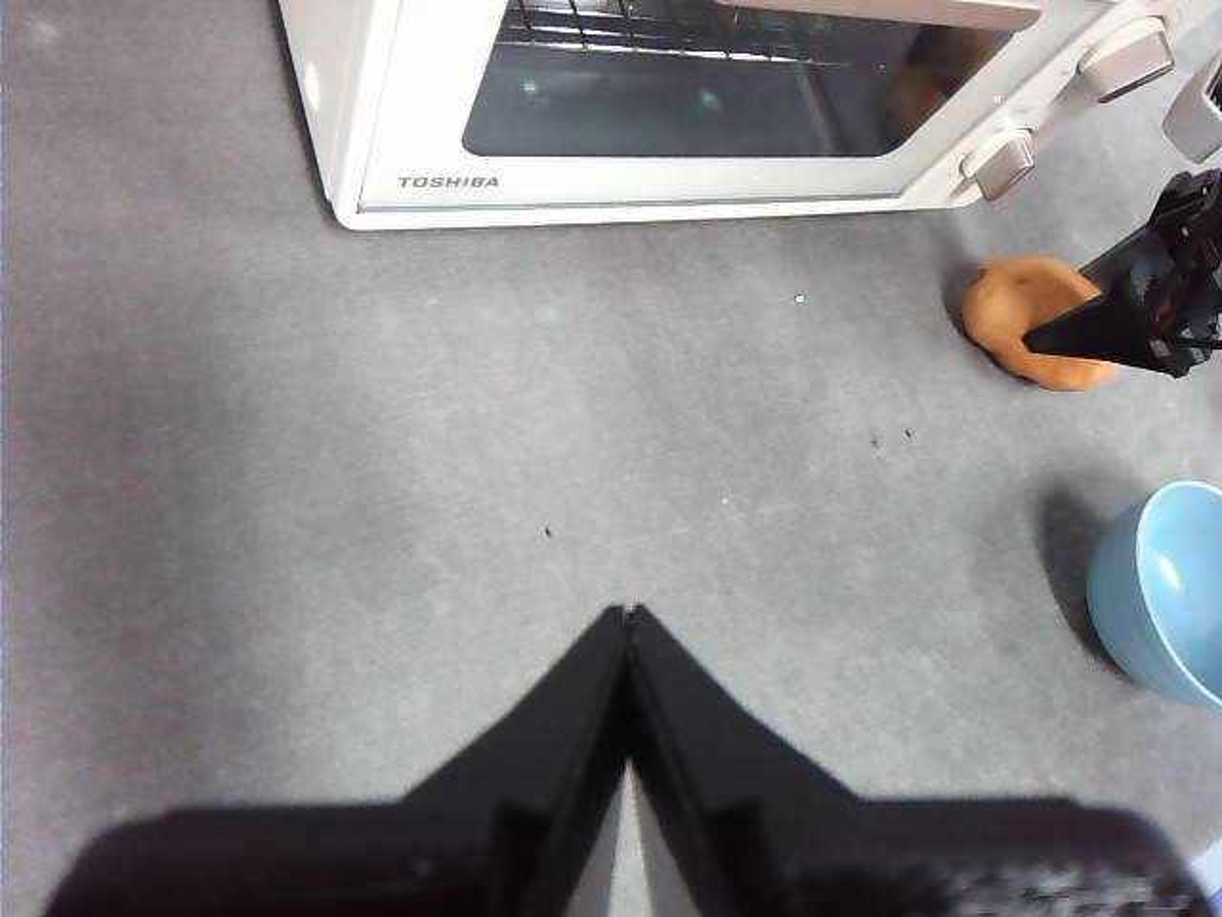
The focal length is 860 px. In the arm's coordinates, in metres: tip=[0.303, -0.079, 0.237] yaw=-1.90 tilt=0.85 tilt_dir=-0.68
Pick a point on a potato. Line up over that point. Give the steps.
Potato: at (1022, 304)
Where the gripper would land: (407, 784)
Gap right in the picture: about 0.309 m
Gap up in the picture: about 0.255 m
Picture right, in the arm's axes = (cos(yaw), sin(yaw)) = (cos(-1.90), sin(-1.90)) = (-0.323, -0.946)
Picture up, in the arm's axes = (-sin(yaw), cos(yaw)) = (0.946, -0.323)
Move = gap right * picture right + gap up * picture up = 0.309 * (-0.323, -0.946) + 0.255 * (0.946, -0.323) = (0.141, -0.375) m
New position = tip + move = (0.303, -0.079) + (0.141, -0.375) = (0.444, -0.454) m
Length of the move = sqrt(0.141^2 + (-0.375)^2) = 0.401 m
Lined up to begin with (within 0.02 m)? 0.401 >= 0.02, so no
